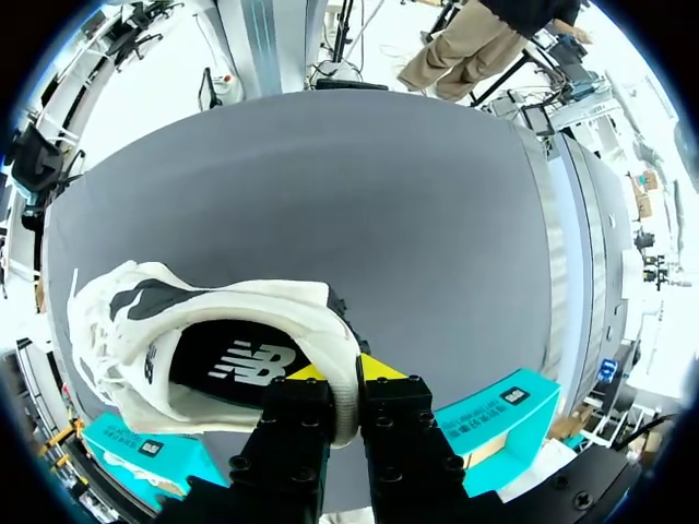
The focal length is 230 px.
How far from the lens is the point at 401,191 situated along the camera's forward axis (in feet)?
1.205

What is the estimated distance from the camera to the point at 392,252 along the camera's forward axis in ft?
1.193

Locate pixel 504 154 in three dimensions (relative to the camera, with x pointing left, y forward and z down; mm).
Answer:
(-376, 413, -273)

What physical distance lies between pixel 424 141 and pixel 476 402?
0.532 meters

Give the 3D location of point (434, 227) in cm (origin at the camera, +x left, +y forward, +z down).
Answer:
(-14.9, 37.6, -6.9)

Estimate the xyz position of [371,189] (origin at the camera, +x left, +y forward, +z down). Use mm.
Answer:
(-39, 360, -127)

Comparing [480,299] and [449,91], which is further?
[449,91]

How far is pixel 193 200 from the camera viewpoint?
0.315 meters

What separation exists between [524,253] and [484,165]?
220 millimetres

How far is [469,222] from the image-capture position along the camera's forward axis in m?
0.388

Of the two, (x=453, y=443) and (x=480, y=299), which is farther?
(x=480, y=299)

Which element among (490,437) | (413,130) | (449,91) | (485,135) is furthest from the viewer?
(449,91)

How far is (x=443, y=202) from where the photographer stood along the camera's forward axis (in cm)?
38.0

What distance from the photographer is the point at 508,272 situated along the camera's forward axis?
40.4 centimetres

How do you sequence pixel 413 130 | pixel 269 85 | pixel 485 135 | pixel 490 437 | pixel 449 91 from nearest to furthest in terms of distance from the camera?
1. pixel 490 437
2. pixel 413 130
3. pixel 485 135
4. pixel 269 85
5. pixel 449 91

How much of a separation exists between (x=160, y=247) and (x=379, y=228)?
38.4 cm

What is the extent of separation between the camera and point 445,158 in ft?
1.257

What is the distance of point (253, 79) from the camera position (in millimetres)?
503

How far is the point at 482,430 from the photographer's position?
274 millimetres

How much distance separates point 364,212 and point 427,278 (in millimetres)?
153

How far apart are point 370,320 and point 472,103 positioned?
182.4 centimetres

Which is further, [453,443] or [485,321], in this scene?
[485,321]

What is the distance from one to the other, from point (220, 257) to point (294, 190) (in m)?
0.158
